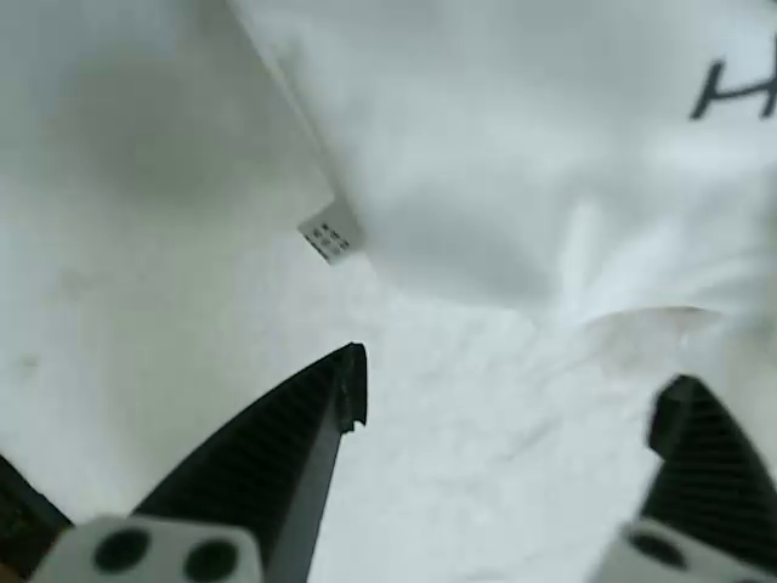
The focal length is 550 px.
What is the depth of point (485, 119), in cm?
14.9
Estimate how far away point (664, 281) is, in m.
0.169
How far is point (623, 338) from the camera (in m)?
0.179
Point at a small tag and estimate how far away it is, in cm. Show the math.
Location: (333, 233)
Edge pixels: (319, 212), (347, 255)
Apparent size = sqrt((347 - 319)**2 + (255 - 212)**2) = 51 px
Real size ~ 1.5 cm
Depth = focal length * real size / apparent size = 550 * 1.5 / 51 = 16.2 cm
